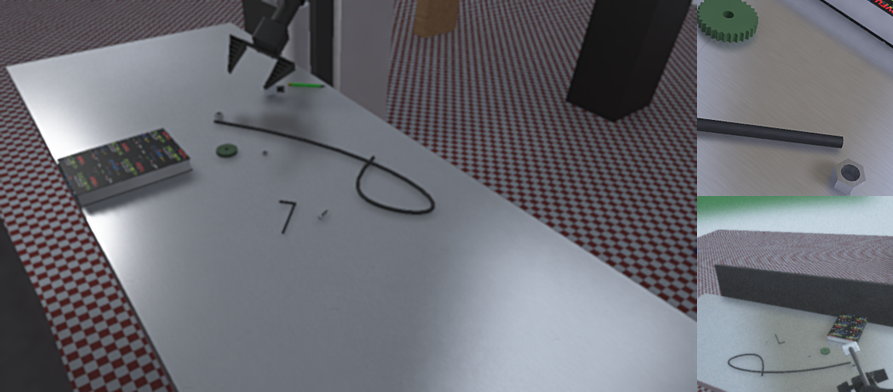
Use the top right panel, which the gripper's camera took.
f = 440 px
In the comparison between the nut near x=851, y=170 and the gear near x=727, y=19, the closer to the camera is the nut.
distance from the nut near x=851, y=170 to the gear near x=727, y=19 is roughly 131 mm
From the camera's viewpoint, the closer of the spot at pixel x=699, y=93 and the spot at pixel x=856, y=19 is the spot at pixel x=699, y=93.
From the viewpoint of this photo, the spot at pixel x=776, y=158 is 243 mm away.
The depth of the spot at pixel x=858, y=83 is 295 mm.
